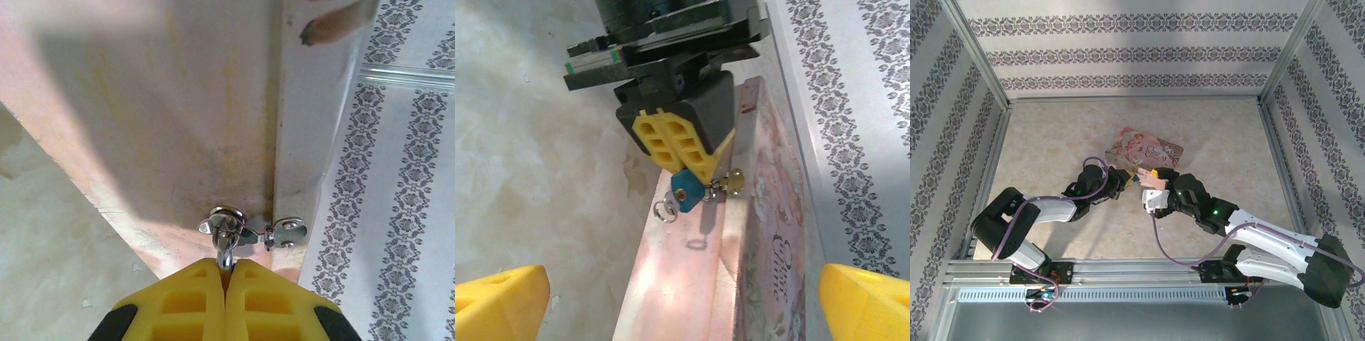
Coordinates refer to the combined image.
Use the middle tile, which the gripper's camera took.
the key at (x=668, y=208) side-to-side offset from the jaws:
left 0.8 centimeters
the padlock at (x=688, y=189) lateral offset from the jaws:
right 0.3 centimeters
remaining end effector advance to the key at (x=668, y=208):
7.0 centimeters
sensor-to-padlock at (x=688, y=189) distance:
17.1 centimeters
